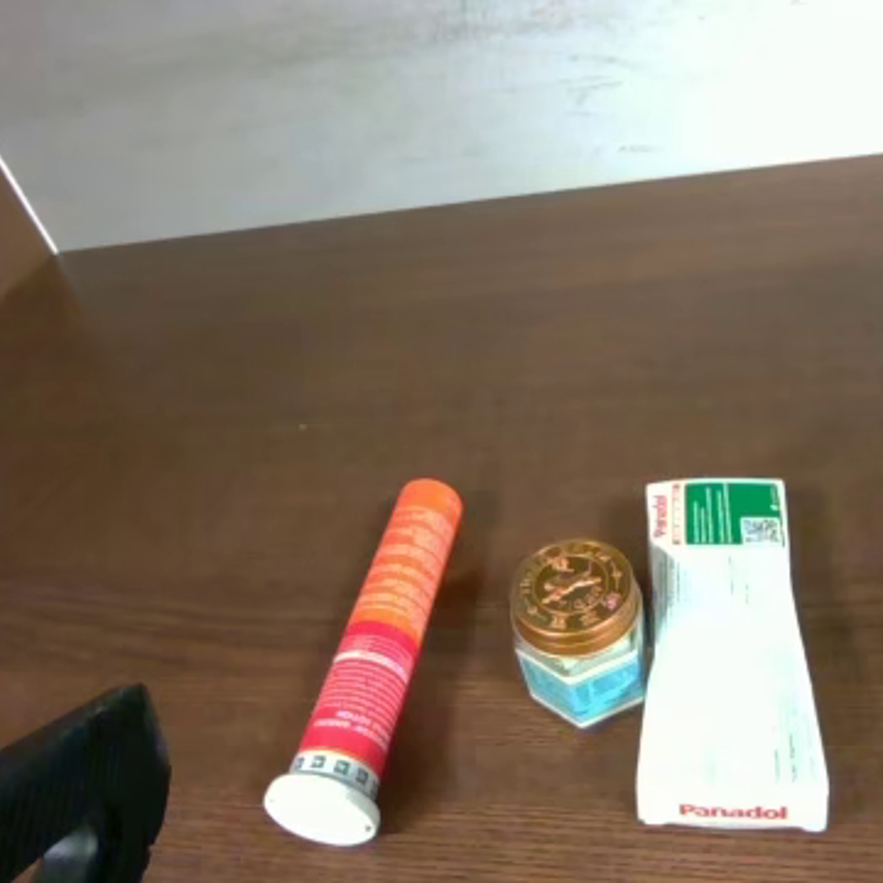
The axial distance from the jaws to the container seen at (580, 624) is 12 cm.
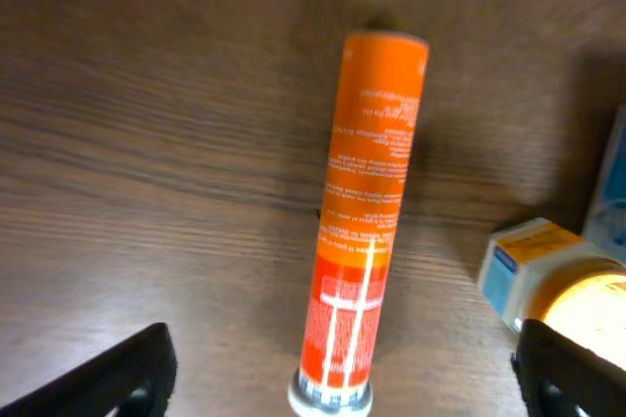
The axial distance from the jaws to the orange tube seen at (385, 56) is 5 cm.
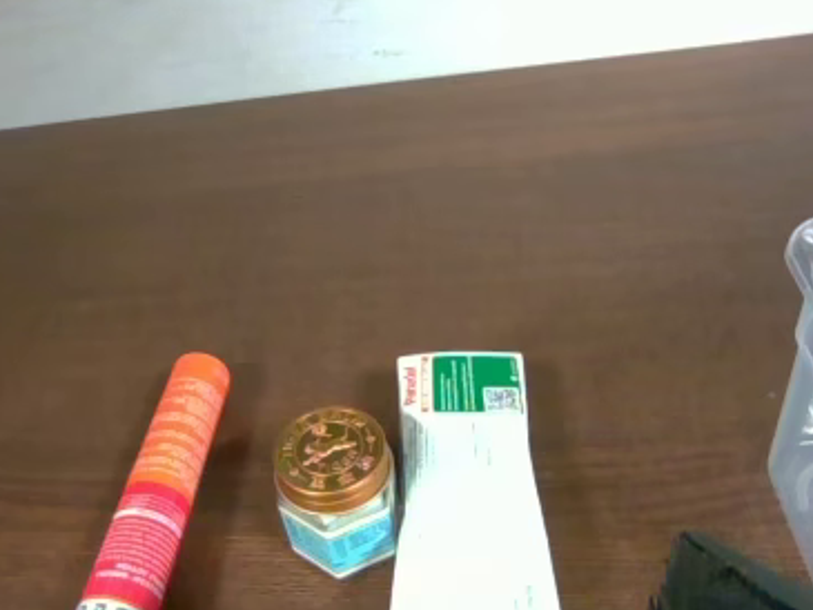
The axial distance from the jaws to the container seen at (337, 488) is 12 cm.
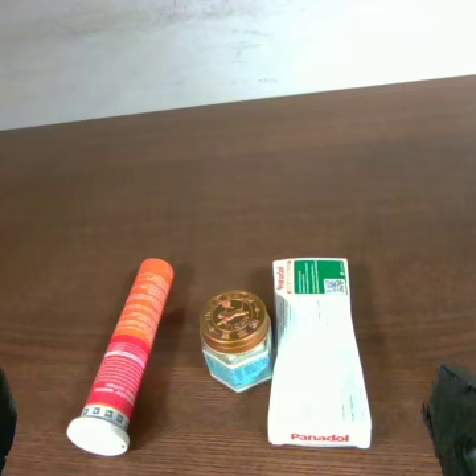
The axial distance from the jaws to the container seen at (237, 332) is 12 cm.
